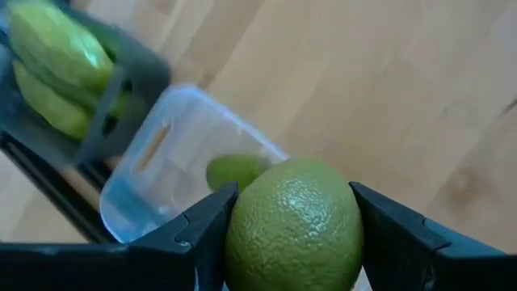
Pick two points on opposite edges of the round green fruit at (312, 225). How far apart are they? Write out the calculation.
True span ≈ 4.2 cm
Edges: (229, 225), (362, 225)
Span in pixels = 362 - 229 = 133 px
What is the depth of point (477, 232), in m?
0.217
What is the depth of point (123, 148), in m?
0.292
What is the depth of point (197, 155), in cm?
28.5
